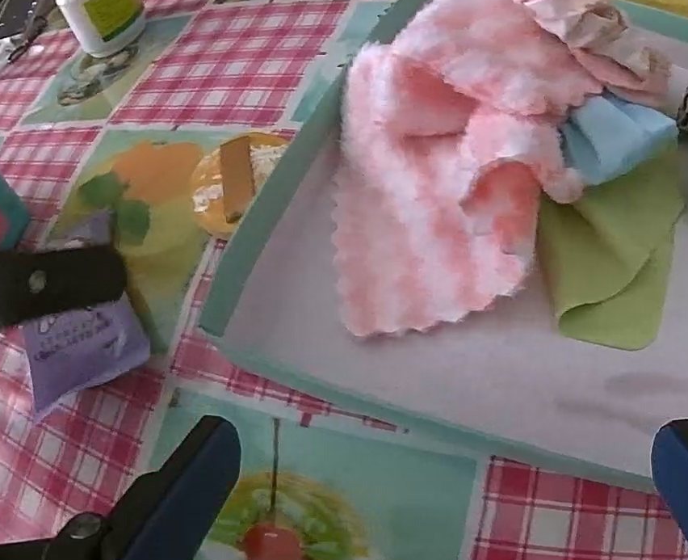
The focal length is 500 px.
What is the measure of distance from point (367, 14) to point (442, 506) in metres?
0.268

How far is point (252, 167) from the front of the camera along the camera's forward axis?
0.648 feet

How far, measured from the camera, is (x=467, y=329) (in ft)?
0.529

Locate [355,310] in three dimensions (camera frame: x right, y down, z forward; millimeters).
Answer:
(4, 10, 168)

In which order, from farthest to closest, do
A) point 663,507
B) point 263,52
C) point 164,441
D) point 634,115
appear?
point 263,52 > point 164,441 > point 634,115 > point 663,507

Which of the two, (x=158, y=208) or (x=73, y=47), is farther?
(x=73, y=47)

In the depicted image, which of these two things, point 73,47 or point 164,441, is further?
point 73,47

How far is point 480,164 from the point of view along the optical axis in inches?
4.95

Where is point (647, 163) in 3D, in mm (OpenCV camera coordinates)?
(119, -47, 167)

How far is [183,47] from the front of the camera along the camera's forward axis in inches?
11.82

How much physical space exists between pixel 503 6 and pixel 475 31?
0.024 meters

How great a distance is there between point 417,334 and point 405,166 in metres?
0.060

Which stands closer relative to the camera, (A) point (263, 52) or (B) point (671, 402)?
(B) point (671, 402)

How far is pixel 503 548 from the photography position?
12.7 centimetres

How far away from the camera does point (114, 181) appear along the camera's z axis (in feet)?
0.797

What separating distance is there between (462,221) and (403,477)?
0.086m

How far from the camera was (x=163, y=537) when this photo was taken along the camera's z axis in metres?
0.075

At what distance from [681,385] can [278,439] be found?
0.450 feet

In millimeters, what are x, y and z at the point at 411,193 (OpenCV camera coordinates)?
(23, -30, 170)

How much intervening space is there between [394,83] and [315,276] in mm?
74

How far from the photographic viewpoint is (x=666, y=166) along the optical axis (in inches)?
6.63

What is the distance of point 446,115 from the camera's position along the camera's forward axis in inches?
6.47

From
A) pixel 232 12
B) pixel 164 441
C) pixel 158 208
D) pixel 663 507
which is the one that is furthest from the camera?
pixel 232 12
